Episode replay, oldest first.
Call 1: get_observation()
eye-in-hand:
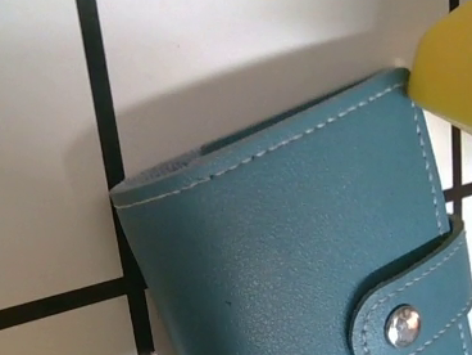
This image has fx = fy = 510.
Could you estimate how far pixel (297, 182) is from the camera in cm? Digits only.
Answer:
10.0
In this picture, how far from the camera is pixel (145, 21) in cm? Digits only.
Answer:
10.3
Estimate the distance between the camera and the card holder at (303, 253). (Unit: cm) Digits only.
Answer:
10.1
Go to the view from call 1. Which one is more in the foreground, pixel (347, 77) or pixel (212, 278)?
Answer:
pixel (212, 278)
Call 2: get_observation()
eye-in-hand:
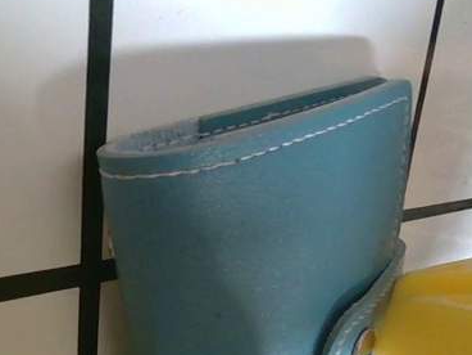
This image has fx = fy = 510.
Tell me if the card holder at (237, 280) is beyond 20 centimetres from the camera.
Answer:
Nope.
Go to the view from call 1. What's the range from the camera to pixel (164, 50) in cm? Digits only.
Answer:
10.5
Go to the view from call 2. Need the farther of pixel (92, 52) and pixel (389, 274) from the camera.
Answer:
pixel (389, 274)
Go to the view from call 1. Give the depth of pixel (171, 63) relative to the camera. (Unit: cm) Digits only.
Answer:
10.6
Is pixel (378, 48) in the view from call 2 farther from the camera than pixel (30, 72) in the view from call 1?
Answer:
Yep.
